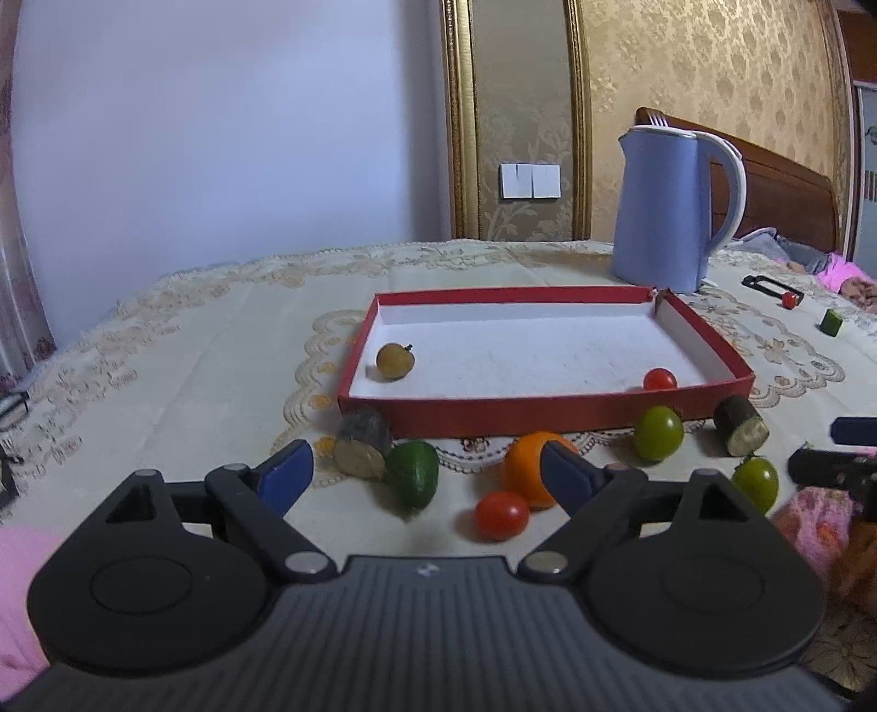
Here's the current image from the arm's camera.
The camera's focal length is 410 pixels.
(1) Ignoring horizontal offset, is the red tray at <507, 359> down or up from the blue kettle in the frame? Format: JSON
Solution: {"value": "down"}
(2) Please say which way the blue kettle must be moved horizontally for it to be centred in this photo. Format: JSON
Solution: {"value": "left"}
(3) In image coordinates, must the small red tomato at <504, 512> move up or down to reach the red tray at <507, 359>? Format: JSON
Solution: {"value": "up"}
(4) For the small cucumber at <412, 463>, the stationary target, which direction must the blue kettle be moved horizontally in the image? Format: JSON
Solution: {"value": "left"}
(5) The blue kettle is the goal: which vertical direction on screen gets the small cucumber there? Format: JSON
Solution: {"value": "up"}
(6) In the wrist camera image, does the red tray at <507, 359> need to be moved right or left to be at the blue kettle? Format: JSON
Solution: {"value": "right"}
(7) in terms of distance from the camera, is the blue kettle farther or closer than the small red tomato at <504, 512>? Format: JSON
Solution: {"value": "farther"}
(8) From the camera's view, to reach the small red tomato at <504, 512>, which way must the blue kettle travel horizontally? Format: JSON
Solution: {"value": "left"}
